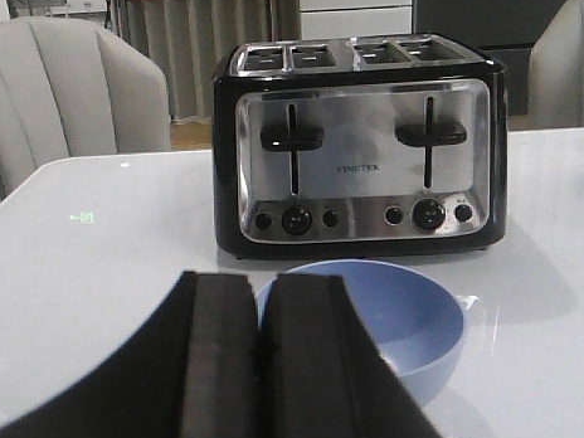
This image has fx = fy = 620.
**Question:** If I drew a straight line from the spot at <449, 179> to the spot at <244, 310>, how long would it be? Measure in cm.
**Answer:** about 46.7 cm

**Question:** How far away from the viewer does the spot at <350, 341> sit? Measure in cm.
**Answer:** about 9.5 cm

**Question:** Depth reading at the spot at <340, 45>? Measure in cm.
**Answer:** about 66.1 cm

**Question:** which is nearer, the spot at <449, 179> or the spot at <244, 310>
**Answer:** the spot at <244, 310>

**Question:** I want to know how far the spot at <135, 246> is from the camera. Measure in cm.
**Answer:** about 62.9 cm

